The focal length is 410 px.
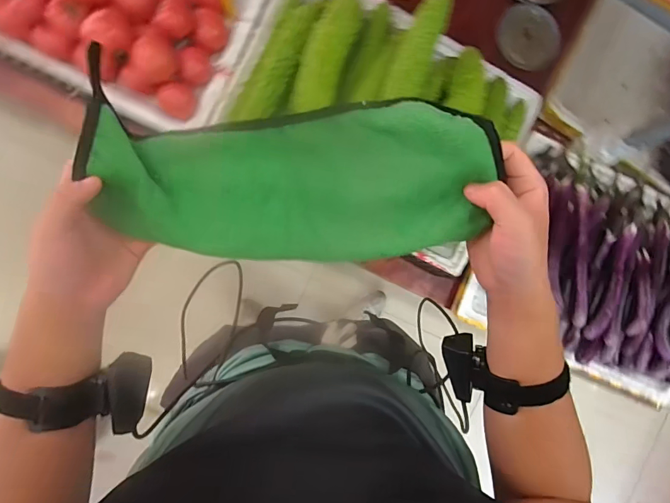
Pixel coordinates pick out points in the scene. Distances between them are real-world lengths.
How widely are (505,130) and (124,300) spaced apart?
1.101 meters

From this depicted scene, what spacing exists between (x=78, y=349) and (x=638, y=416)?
2.071 metres

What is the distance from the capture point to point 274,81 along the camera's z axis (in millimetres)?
771

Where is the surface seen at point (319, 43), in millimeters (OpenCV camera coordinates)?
(-23, -345, 704)

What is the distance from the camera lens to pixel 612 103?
96.0 centimetres

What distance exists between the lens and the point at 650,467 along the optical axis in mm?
1597

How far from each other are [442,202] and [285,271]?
3.996 ft

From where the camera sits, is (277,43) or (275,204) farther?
(277,43)

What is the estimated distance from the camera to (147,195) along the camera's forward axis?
36.0 centimetres

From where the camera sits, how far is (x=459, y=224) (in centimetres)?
32.6

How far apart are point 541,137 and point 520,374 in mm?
716

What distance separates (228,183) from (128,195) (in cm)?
8.0

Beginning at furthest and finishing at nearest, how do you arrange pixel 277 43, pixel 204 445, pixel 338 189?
1. pixel 277 43
2. pixel 338 189
3. pixel 204 445

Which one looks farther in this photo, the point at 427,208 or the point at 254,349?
the point at 254,349

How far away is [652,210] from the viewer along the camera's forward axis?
86.6cm

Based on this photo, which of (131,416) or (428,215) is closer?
(428,215)

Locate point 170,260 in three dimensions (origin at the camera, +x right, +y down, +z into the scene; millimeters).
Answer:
(-507, 33, 1314)

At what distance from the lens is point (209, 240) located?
1.223ft

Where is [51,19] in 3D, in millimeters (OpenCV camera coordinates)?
(-483, -394, 768)

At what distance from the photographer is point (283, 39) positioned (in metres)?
0.784

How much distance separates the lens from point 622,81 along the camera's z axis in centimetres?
95.4

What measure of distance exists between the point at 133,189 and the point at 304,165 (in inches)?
5.57

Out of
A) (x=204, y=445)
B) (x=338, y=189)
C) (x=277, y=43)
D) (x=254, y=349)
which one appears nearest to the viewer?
(x=204, y=445)
